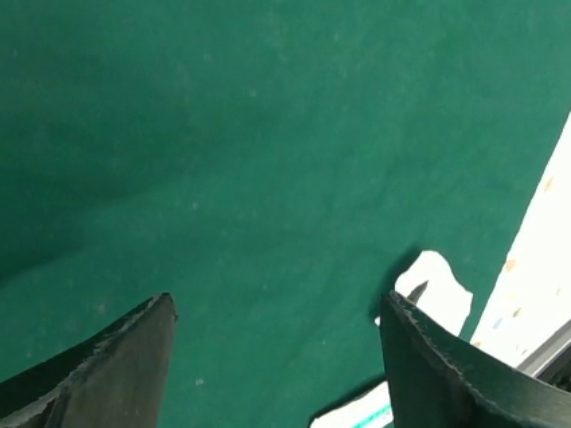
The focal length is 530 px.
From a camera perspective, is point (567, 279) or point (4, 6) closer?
point (4, 6)

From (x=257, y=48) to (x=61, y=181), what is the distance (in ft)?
0.259

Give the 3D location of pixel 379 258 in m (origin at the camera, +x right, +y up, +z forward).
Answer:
(0.050, -0.023, 0.276)

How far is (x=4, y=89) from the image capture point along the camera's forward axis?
14.0 centimetres

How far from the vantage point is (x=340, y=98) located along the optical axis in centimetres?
21.8

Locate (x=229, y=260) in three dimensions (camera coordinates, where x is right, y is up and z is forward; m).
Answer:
(-0.022, -0.019, 0.210)

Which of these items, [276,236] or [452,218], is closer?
[276,236]

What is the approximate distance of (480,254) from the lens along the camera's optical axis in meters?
0.350

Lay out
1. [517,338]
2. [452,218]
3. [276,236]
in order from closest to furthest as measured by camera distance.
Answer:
[276,236] → [452,218] → [517,338]

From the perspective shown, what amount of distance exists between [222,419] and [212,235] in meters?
0.096

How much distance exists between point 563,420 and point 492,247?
31.8 cm

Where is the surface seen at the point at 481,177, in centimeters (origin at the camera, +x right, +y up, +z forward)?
(12.0, 2.2, 31.5)

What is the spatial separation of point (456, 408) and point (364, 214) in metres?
0.179

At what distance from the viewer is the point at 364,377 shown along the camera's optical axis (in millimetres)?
310

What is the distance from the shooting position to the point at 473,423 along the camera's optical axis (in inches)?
2.83

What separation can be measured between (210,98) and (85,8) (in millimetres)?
48

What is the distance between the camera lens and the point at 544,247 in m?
0.431

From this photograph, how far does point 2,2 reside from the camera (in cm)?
13.2

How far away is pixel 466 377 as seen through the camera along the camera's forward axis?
8.5cm

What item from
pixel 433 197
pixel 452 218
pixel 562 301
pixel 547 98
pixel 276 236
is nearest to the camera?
pixel 276 236

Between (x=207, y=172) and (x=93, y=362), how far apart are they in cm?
10.3

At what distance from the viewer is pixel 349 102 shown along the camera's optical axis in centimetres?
22.2

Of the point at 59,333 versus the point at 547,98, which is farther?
the point at 547,98
